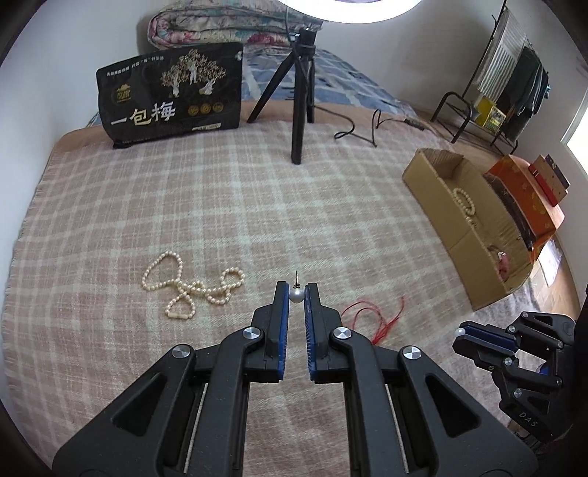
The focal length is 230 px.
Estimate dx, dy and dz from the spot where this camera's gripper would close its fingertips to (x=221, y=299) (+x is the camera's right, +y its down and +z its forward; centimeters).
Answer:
(-6.5, 2.6, 5.9)

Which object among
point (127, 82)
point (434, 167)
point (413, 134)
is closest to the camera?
point (127, 82)

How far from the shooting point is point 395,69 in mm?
1333

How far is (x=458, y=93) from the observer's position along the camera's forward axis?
151.6 centimetres

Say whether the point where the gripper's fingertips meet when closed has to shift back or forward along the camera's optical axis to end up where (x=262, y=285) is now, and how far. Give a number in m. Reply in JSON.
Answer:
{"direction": "forward", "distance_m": 0.074}

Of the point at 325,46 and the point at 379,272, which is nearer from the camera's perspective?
the point at 379,272

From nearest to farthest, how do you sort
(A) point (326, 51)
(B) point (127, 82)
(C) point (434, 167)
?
(B) point (127, 82) → (C) point (434, 167) → (A) point (326, 51)

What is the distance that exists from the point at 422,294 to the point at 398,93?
196.8 centimetres

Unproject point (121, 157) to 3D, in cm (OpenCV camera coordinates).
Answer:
(-26.9, -11.5, 26.2)

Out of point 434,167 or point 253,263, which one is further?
point 434,167

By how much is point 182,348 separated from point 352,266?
0.635ft

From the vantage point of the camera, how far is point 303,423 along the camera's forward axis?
0.454 feet

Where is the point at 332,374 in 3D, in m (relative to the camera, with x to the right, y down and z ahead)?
(0.013, 0.050, 0.067)

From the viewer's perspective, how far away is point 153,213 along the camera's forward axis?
222mm

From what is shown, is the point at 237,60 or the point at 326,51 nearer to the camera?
the point at 237,60

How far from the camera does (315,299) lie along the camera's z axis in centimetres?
10.3

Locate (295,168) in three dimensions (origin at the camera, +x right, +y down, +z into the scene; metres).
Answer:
(0.002, -0.086, 0.304)

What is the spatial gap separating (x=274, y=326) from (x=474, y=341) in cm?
14.4

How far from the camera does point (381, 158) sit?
0.37 metres

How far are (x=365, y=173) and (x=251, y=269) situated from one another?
0.755 ft

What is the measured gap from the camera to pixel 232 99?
29.9 centimetres

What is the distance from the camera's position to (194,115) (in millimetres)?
291

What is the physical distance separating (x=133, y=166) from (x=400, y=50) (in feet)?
6.26

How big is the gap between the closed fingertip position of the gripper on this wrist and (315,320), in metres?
0.04

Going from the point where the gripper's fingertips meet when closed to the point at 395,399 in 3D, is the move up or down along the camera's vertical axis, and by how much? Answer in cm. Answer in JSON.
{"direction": "down", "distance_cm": 2.4}

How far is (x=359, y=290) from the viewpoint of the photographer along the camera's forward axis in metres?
0.22

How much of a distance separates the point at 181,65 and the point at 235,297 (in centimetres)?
31.6
